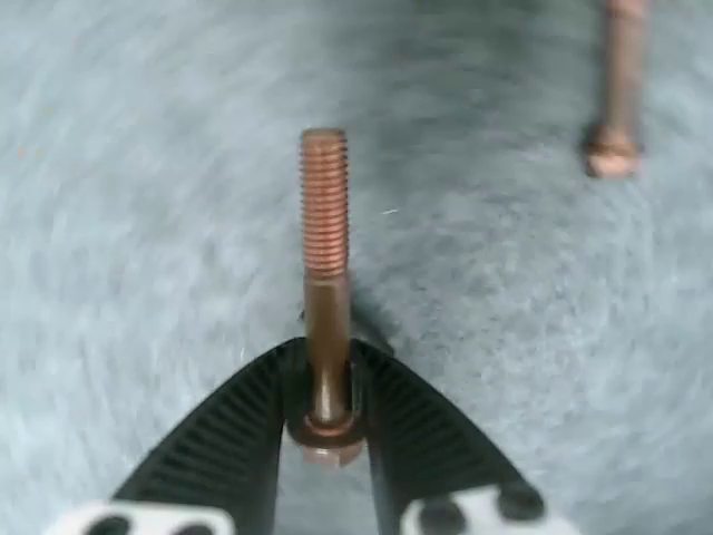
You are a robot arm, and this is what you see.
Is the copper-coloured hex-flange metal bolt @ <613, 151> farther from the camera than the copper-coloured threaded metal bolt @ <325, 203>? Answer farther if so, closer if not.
farther

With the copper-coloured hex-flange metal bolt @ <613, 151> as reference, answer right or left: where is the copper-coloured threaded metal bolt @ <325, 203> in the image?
left

